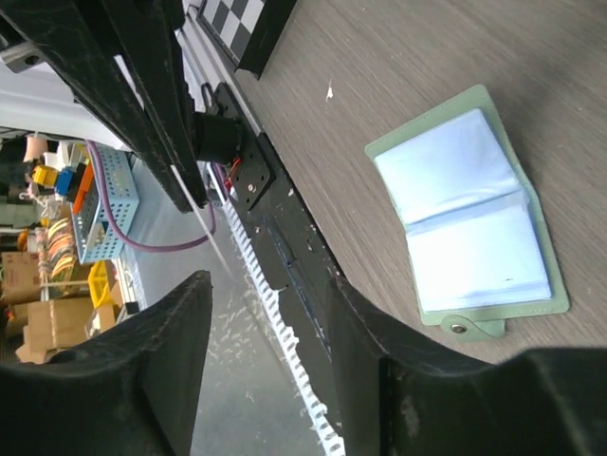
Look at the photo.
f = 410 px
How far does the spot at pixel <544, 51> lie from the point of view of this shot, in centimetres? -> 28.2
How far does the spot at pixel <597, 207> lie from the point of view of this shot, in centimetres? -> 25.8
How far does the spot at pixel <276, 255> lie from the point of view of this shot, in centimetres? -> 48.8
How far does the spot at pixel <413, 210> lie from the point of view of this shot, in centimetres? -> 34.0
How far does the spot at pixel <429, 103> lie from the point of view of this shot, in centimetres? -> 34.6
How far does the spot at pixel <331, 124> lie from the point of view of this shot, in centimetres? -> 43.0
